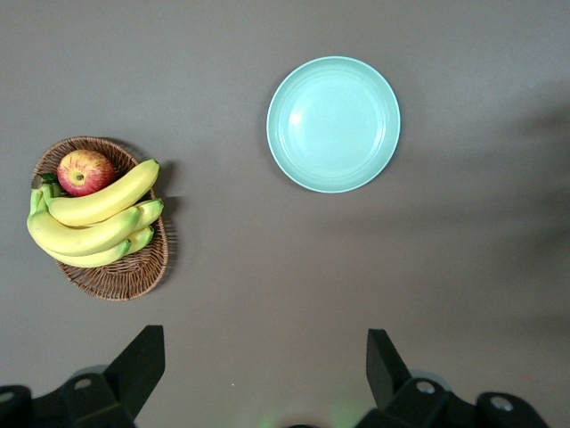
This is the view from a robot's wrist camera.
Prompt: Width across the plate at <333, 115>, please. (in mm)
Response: Around 199 millimeters.

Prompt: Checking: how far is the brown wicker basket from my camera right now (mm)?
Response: Around 608 millimeters.

